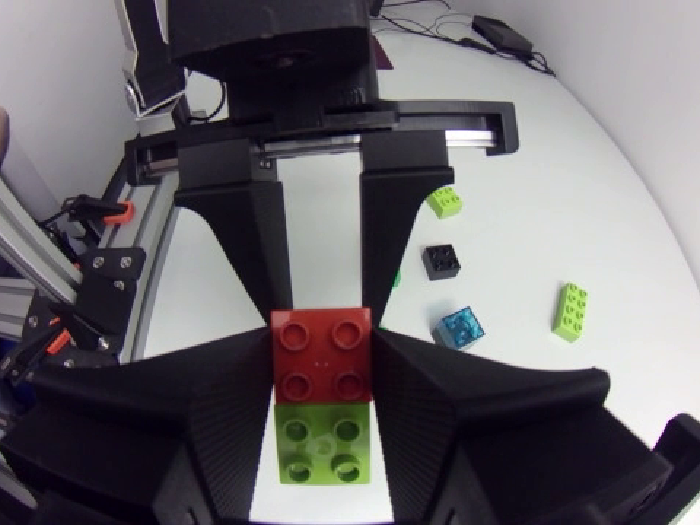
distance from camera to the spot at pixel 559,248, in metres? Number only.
0.381

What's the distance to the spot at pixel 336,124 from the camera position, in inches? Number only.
3.9

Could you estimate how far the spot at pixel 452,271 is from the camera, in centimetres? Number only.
33.8

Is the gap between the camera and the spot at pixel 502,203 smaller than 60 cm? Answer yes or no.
Yes.

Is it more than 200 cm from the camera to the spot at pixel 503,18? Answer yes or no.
No.

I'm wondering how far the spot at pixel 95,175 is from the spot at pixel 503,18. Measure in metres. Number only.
1.907

